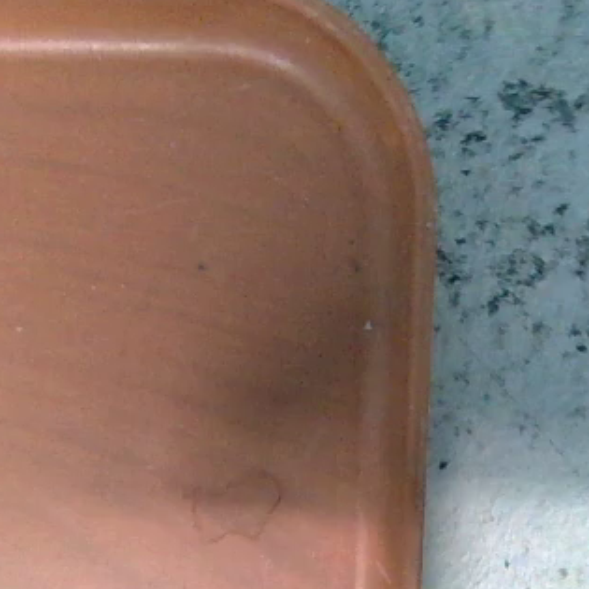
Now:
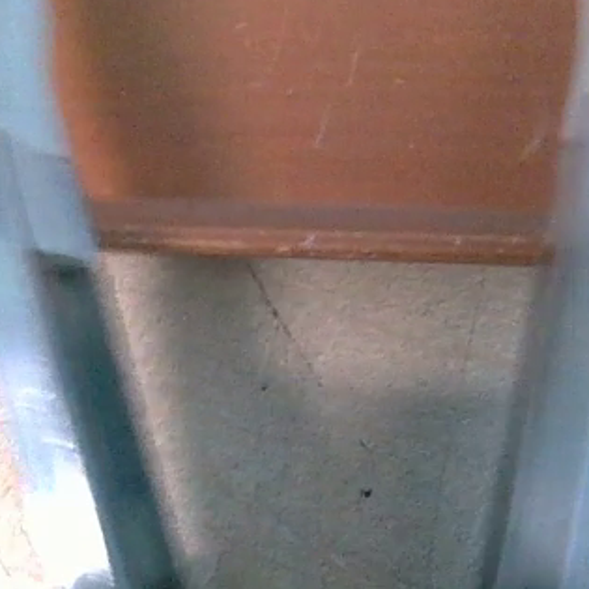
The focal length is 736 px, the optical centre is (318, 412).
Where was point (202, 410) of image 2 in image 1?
out of view
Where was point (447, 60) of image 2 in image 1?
out of view
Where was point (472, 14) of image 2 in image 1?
out of view
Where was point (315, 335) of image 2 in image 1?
out of view
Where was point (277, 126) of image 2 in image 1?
out of view
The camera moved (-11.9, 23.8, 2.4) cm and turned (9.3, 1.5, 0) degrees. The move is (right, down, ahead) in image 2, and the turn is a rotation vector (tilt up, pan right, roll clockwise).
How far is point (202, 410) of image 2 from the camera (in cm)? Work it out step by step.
Match in image 1: out of view, so can't triangulate
Depth by eye: about 9.7 cm
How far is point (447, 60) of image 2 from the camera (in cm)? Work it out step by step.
Match in image 1: out of view, so can't triangulate
Depth by eye: about 9.4 cm
